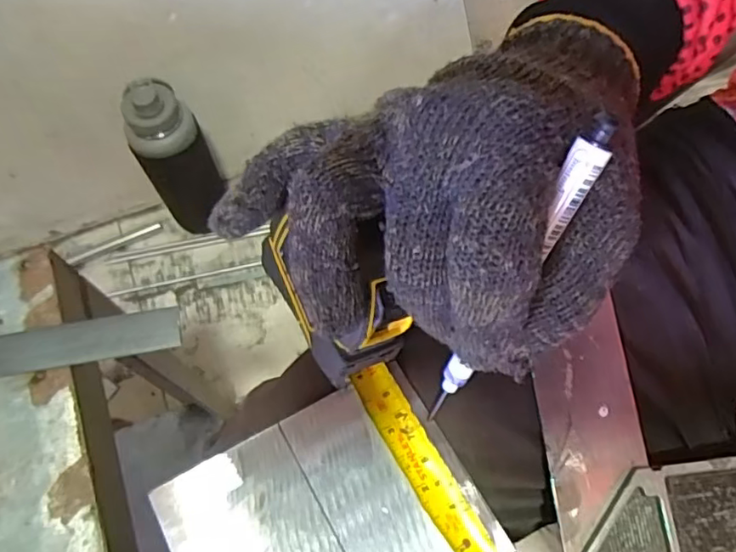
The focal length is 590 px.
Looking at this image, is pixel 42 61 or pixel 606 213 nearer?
pixel 606 213

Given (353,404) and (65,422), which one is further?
(65,422)

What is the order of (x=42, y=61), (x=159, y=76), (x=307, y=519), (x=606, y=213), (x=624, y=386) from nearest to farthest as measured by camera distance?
(x=606, y=213) < (x=307, y=519) < (x=624, y=386) < (x=42, y=61) < (x=159, y=76)

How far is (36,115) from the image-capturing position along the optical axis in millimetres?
748

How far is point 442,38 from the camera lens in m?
0.940

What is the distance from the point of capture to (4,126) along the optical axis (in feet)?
2.428

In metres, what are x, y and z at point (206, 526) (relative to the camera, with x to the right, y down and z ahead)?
(-0.061, 0.095, 0.223)

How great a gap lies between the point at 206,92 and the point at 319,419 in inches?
28.16

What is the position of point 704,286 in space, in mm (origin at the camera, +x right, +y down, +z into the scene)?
(162, 5, 283)

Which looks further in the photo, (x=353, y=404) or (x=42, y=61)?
(x=42, y=61)

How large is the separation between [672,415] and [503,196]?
179mm

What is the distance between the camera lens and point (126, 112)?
72.3 centimetres

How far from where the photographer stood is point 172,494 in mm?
226

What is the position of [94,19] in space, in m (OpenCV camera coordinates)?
(-0.314, -0.295, 0.676)

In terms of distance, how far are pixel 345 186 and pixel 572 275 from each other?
83 millimetres

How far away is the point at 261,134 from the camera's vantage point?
0.980 m

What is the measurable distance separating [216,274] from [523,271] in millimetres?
829

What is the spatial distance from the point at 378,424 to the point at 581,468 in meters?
0.087

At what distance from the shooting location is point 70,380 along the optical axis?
1.078 ft

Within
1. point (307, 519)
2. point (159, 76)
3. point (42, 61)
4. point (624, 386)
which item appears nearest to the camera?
point (307, 519)

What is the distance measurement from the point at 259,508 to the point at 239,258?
2.481ft

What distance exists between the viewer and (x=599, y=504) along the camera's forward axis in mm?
241

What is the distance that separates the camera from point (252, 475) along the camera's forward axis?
9.14 inches
